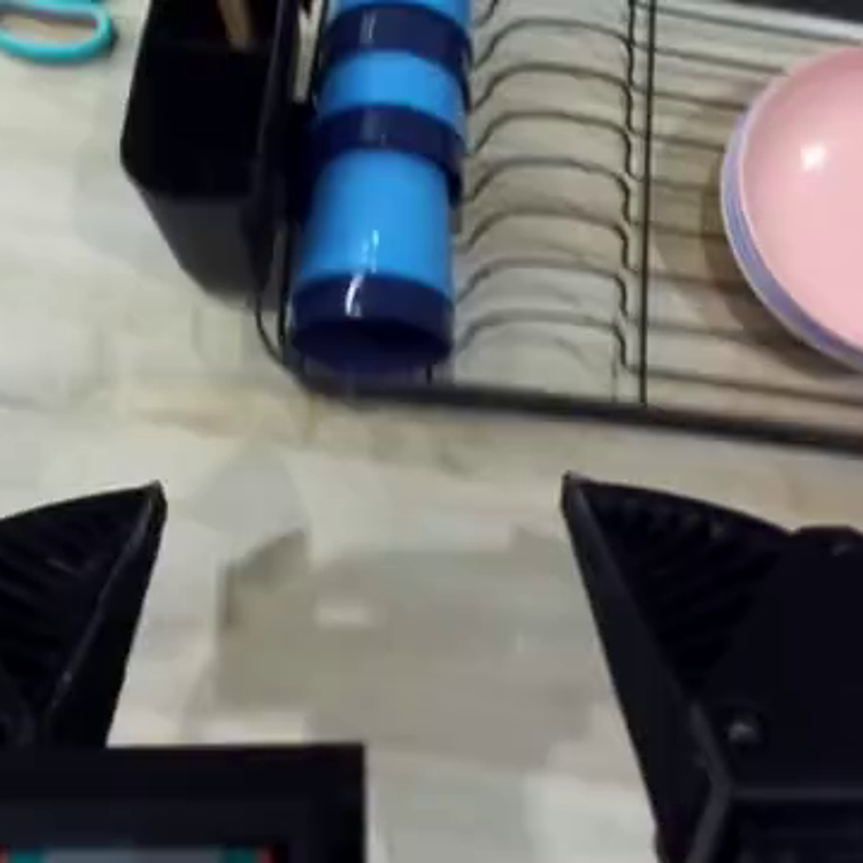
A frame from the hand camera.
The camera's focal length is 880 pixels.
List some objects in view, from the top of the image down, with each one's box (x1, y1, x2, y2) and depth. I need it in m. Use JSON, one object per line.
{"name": "black utensil holder", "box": [120, 0, 297, 292], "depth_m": 0.374}
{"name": "blue cup", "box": [316, 50, 465, 139], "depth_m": 0.390}
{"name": "blue cup", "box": [288, 149, 453, 374], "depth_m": 0.363}

